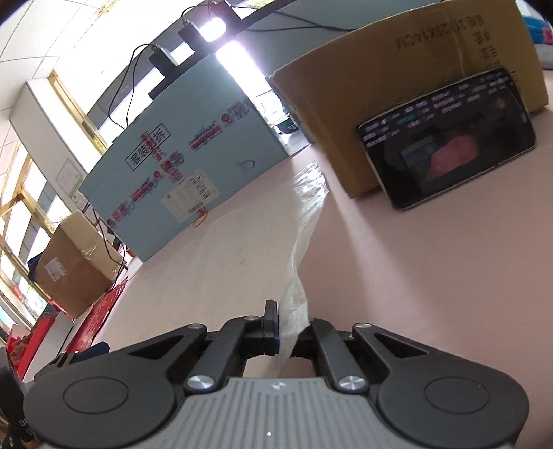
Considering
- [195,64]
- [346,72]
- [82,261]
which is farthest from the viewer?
[82,261]

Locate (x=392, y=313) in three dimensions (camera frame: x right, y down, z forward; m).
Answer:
(0.065, 0.039, 0.134)

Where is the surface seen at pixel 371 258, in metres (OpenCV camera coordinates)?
(0.067, 0.010, 0.175)

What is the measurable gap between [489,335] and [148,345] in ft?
0.469

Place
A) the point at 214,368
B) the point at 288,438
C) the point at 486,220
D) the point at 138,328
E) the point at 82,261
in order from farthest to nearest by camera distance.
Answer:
the point at 82,261 > the point at 138,328 > the point at 486,220 > the point at 214,368 > the point at 288,438

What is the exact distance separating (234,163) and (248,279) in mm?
354

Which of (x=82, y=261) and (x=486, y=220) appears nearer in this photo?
(x=486, y=220)

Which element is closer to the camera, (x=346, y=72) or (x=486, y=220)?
(x=486, y=220)

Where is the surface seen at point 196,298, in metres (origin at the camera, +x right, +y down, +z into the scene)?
(-0.090, 0.060, 0.274)

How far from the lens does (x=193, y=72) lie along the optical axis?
0.408 m

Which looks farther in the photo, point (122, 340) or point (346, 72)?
point (122, 340)

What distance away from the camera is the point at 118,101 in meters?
2.516

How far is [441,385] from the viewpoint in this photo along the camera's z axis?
1.81 inches

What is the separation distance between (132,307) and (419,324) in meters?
0.470

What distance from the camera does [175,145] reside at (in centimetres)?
48.9

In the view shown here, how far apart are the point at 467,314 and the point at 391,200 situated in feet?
0.366

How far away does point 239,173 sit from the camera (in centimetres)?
52.8

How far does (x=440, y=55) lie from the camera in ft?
0.428

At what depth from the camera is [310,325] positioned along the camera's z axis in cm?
9.8

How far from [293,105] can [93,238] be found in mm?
866

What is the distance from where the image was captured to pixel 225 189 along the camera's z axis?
0.547 meters

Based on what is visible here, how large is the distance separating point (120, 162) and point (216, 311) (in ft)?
1.581

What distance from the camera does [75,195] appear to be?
5.772 feet
